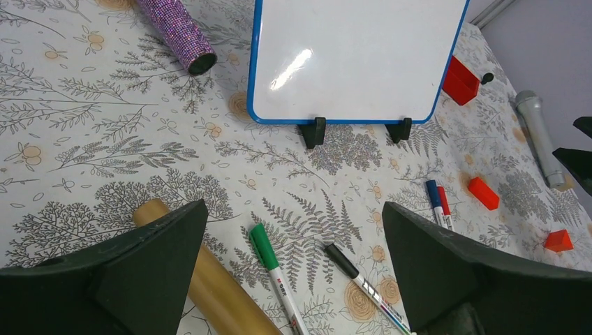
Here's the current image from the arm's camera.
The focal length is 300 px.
### I want to know how far point column 99, row 289 is from the camera. Tell me briefly.
Approximately 6.9 cm.

### I want to know how far point column 501, row 227 is from the camera. Tell me briefly.
Approximately 46.3 cm.

### I want to know how far point column 91, row 298 is from the camera. Tell me briefly.
Approximately 6.6 cm.

### I want to know how far point column 452, row 218 is from the camera. Tell me briefly.
Approximately 40.9 cm.

